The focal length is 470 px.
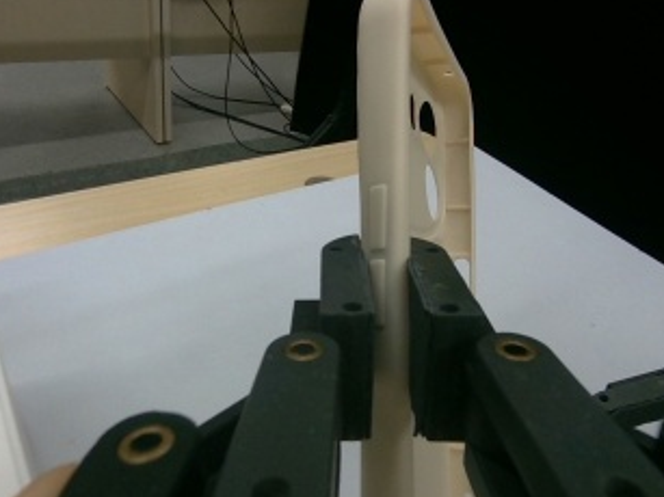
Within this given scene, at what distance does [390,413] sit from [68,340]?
272 mm

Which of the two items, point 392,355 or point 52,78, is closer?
point 392,355

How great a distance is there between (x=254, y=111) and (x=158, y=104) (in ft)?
1.426

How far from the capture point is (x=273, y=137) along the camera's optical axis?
186.0cm

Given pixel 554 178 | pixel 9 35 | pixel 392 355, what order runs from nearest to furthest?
pixel 392 355, pixel 554 178, pixel 9 35

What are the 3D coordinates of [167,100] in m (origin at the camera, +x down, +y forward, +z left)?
(-0.511, 1.621, 0.565)

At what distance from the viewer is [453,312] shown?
0.081 meters

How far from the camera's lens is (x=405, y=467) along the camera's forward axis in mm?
96

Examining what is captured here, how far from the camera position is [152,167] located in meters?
1.615

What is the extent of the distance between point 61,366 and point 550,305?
393 mm

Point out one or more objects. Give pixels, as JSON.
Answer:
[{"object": "case", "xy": [414, 148]}]

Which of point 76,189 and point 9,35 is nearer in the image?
point 9,35

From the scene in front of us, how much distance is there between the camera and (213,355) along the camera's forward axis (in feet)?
1.029

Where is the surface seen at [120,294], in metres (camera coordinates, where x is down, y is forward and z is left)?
(0.033, 0.336, 0.150)

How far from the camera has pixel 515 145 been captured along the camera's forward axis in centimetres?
108.3

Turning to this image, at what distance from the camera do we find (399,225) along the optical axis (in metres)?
0.102

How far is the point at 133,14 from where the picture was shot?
1.315 metres

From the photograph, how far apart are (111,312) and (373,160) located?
278mm
